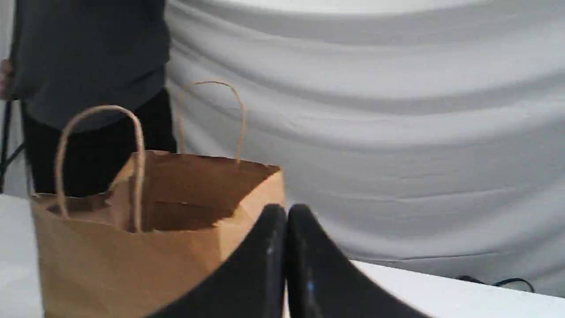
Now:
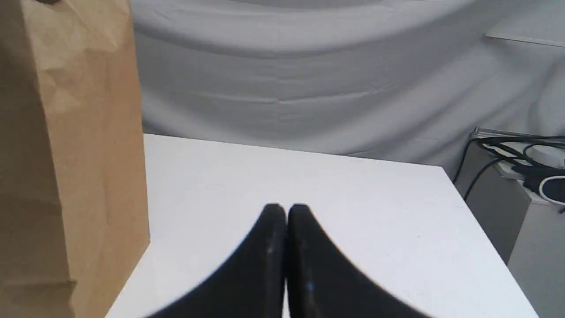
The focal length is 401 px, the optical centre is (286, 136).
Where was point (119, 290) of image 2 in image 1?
out of view
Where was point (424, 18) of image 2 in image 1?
[561, 116]
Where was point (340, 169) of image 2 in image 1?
[471, 301]
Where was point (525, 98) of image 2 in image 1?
out of view
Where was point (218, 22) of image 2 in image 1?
[340, 126]
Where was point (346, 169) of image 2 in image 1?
[478, 303]
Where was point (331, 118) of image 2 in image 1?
[456, 217]
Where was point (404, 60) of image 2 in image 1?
[539, 159]
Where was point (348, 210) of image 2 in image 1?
out of view
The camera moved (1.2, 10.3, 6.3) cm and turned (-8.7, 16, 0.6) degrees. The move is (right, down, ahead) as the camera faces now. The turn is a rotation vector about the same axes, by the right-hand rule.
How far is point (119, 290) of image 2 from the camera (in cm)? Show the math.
In image 1: out of view, so can't triangulate
Depth ≈ 39.4 cm
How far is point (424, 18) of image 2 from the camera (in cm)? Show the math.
In image 1: (561, 116)
Lens distortion: small
Without the rotation = (561, 116) rotated by (8.7, -16, -0.6) degrees = (422, 58)
Parallax in y = 58 − 18 = 40 px
Pixels from centre = 58 − 136 = -78 px
Depth = (focal length × move down − pixels from centre × move ahead) ÷ parallax = (401 × 10.3 − (-78) × 6.3) ÷ 40 = (4130.3 − (-491.4)) ÷ 40 = 4621.7 ÷ 40 = 115.5 cm
